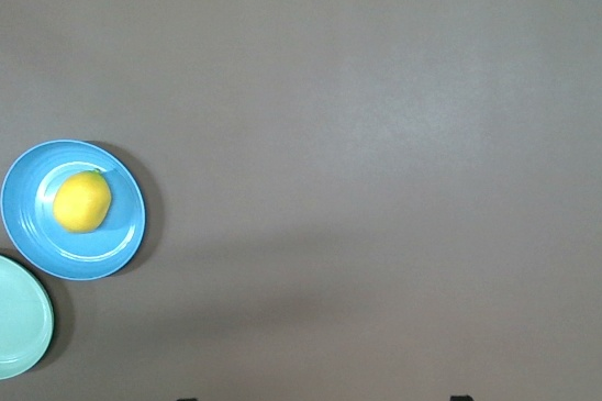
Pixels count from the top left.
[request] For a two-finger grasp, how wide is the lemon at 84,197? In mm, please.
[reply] 80 millimeters, roughly.
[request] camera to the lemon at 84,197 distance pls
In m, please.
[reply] Maybe 0.552 meters.
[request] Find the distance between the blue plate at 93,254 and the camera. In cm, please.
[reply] 61.7 centimeters from the camera.
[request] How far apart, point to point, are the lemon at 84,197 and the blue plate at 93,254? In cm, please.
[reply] The distance is about 10.3 centimeters.
